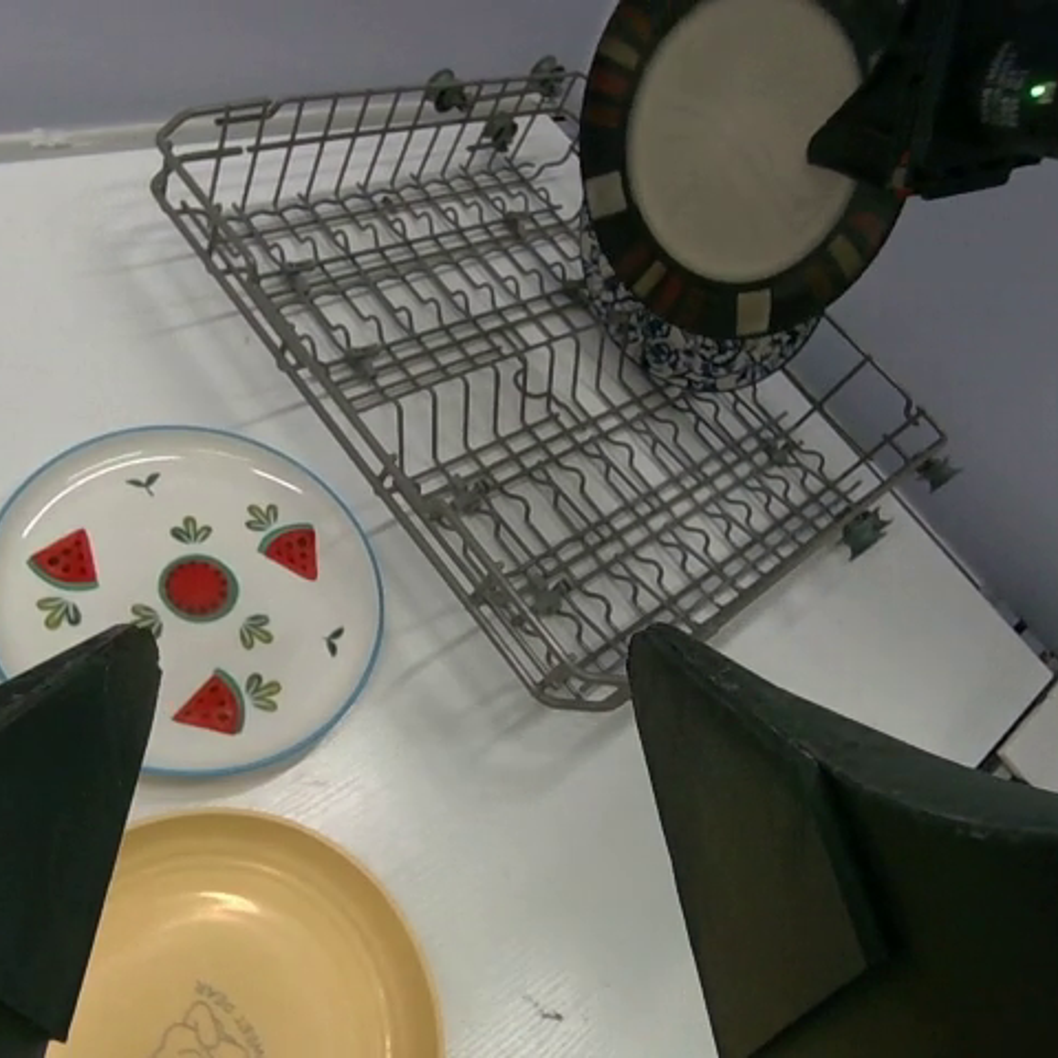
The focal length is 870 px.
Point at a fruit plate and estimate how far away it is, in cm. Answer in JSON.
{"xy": [192, 534], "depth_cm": 47.8}
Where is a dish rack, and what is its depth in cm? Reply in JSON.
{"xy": [389, 230], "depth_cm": 68.2}
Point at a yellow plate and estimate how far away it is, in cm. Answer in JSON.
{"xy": [252, 942], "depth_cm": 38.2}
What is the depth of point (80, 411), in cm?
50.1
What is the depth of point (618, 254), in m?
0.56
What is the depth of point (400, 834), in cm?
43.6
